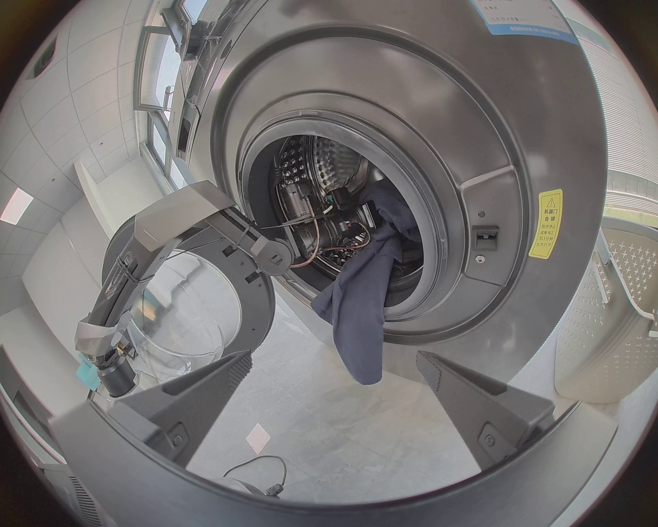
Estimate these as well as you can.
Q: Q: distance between pixel (214,298) and pixel (214,212)?
A) 23 cm
B) 34 cm
A: A
Q: How far back is pixel (214,212) relative to pixel (489,287), as seen by the camera?
A) 8 cm
B) 13 cm
A: A
Q: Quick one: how much further out is pixel (333,407) than pixel (186,202)?
A) 26 cm
B) 55 cm
A: A
Q: From the camera's viewpoint, is pixel (308,354) closer in than pixel (214,298)?
A) Yes
B) No
A: B
Q: How far off is pixel (186,202) from pixel (400,404)?
A) 15 cm
B) 31 cm
C) 63 cm
D) 7 cm
A: C
Q: Report the point-to-point distance between pixel (489,287) and pixel (308,354).
A) 117 cm
B) 68 cm
A: B
Q: what depth is pixel (400,404) at
A) 82 cm
B) 373 cm
C) 175 cm
D) 38 cm
A: D
